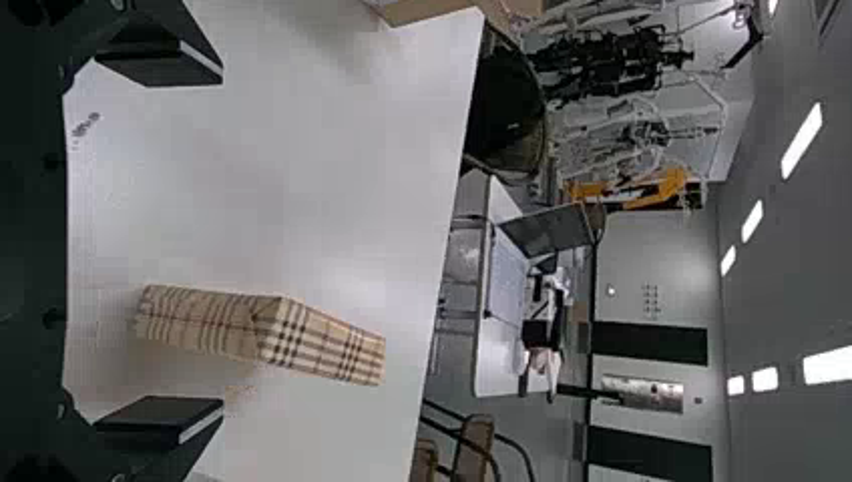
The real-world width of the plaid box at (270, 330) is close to 1.1 inches.
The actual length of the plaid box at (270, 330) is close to 5.7 inches.
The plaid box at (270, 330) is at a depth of 7.8 inches.
